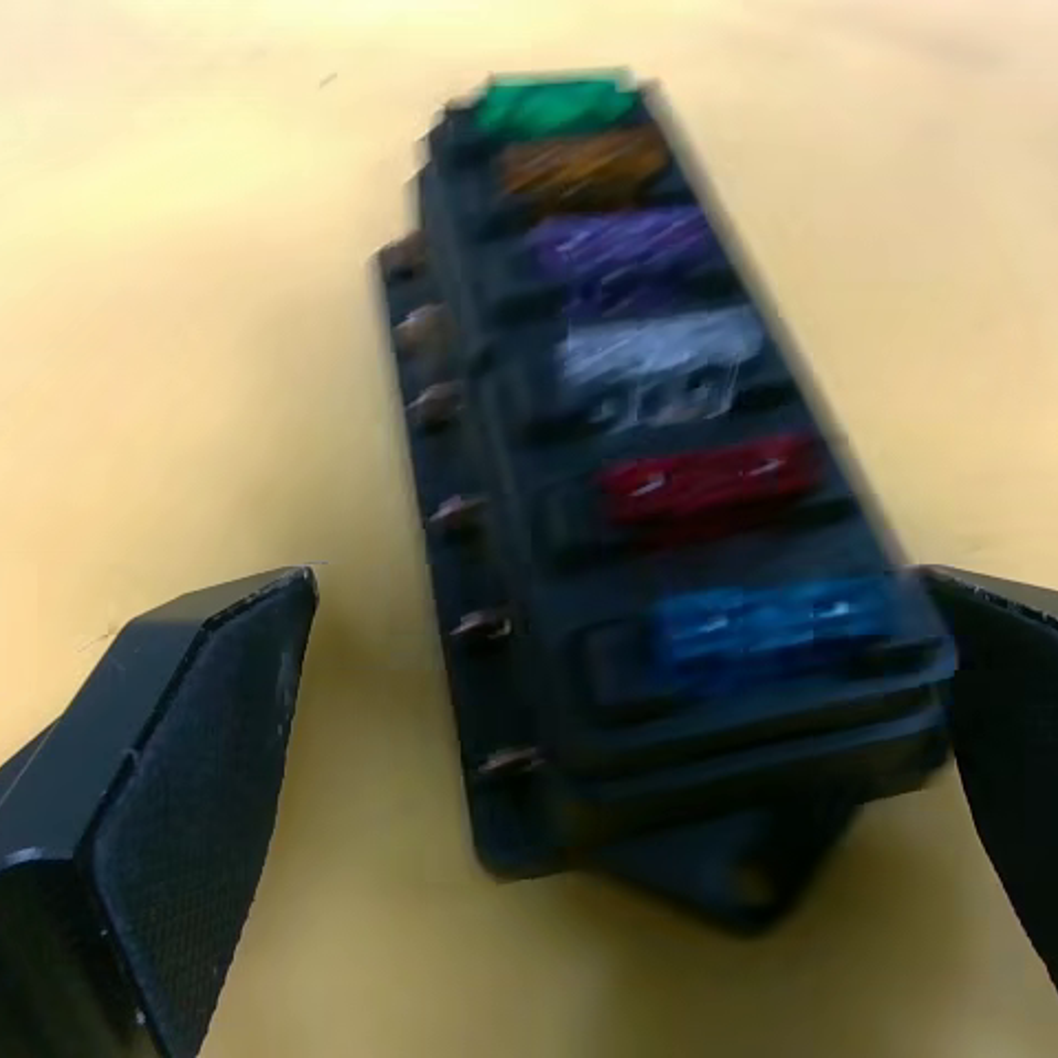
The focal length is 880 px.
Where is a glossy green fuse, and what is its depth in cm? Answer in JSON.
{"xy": [519, 109], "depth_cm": 12.5}
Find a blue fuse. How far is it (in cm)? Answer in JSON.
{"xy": [724, 640], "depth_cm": 7.8}
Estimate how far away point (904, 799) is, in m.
0.10
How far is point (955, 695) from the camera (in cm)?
9.3
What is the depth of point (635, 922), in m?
0.09
